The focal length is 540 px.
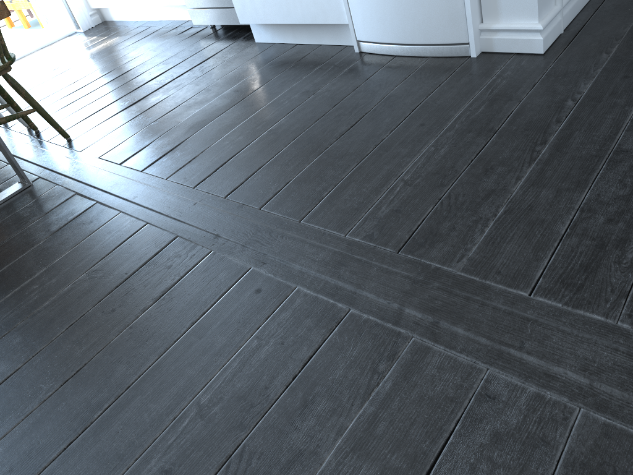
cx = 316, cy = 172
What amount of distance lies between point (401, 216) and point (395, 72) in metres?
0.98

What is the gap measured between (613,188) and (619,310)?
41 cm

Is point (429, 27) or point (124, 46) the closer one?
point (429, 27)

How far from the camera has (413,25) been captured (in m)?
2.32

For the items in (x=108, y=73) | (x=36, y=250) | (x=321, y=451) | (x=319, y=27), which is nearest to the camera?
(x=321, y=451)

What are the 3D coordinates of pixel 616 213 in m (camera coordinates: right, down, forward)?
(0.73, 0.10, 1.32)

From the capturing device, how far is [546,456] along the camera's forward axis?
0.91 metres

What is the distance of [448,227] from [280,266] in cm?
46

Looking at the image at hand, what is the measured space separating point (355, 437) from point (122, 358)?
0.65 meters

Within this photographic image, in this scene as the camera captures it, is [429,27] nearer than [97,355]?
No

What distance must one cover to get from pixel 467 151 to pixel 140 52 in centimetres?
267

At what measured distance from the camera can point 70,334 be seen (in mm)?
1480

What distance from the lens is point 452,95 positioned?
6.65 ft

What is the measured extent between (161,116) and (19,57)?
2.61 metres

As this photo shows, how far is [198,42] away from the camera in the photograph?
11.5 ft

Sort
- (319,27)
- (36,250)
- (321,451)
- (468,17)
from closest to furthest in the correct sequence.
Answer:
(321,451), (36,250), (468,17), (319,27)

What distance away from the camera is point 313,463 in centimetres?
101

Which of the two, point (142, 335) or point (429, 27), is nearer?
point (142, 335)

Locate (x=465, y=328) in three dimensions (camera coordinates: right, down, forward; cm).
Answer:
(32, 33, 115)

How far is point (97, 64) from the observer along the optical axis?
3703 millimetres

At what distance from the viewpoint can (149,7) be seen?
168 inches

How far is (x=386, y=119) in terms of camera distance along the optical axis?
201 cm

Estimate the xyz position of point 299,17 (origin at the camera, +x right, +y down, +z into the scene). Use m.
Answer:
(-0.09, -0.78, 2.75)
